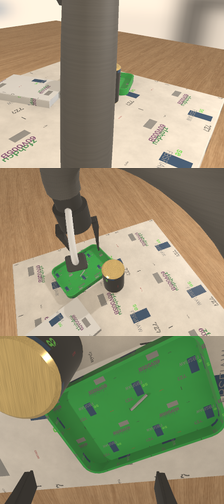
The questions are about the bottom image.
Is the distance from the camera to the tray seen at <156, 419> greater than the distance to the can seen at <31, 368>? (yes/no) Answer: Yes.
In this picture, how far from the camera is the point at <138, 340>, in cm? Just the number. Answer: 25.6
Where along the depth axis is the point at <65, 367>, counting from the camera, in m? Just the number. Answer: 0.188
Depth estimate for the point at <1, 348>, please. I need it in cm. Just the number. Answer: 15.9
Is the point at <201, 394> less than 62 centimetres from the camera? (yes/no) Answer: Yes.
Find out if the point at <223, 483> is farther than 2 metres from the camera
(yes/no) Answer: No.
